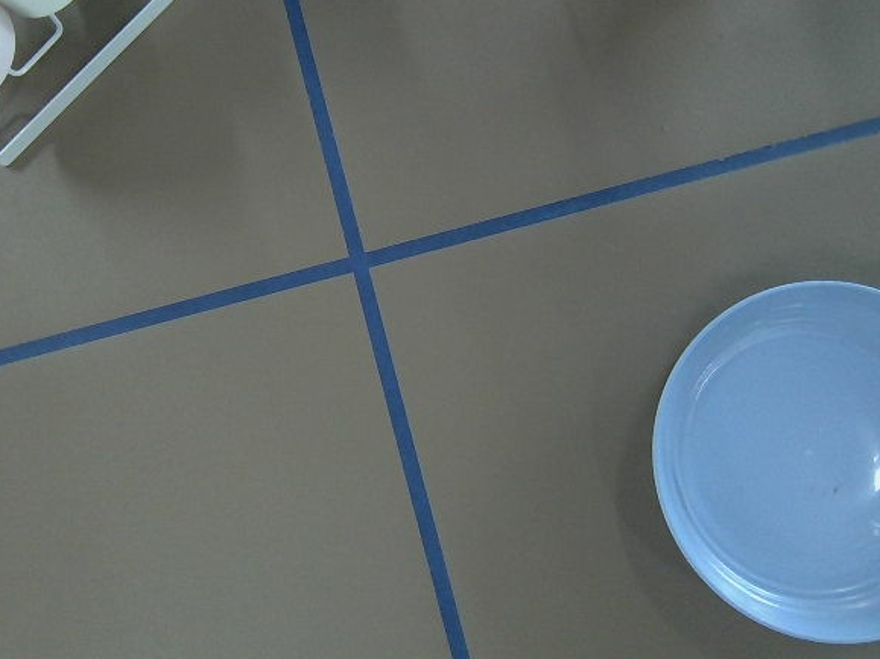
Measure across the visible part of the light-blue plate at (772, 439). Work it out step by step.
Physical span ≈ 19.2 cm
Opposite edges: (772, 289), (772, 627)
Apparent span = 627 − 289 = 338 px
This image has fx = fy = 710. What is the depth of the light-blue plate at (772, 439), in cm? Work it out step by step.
Distance = focal length × physical span / apparent span = 710 × 19.2 / 338 = 40.3 cm
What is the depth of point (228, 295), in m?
0.44
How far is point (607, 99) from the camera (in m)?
0.44
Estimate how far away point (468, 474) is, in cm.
42.2
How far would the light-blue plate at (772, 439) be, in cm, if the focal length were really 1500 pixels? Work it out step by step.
Distance = focal length × physical span / apparent span = 1500 × 19.2 / 338 = 85.2 cm
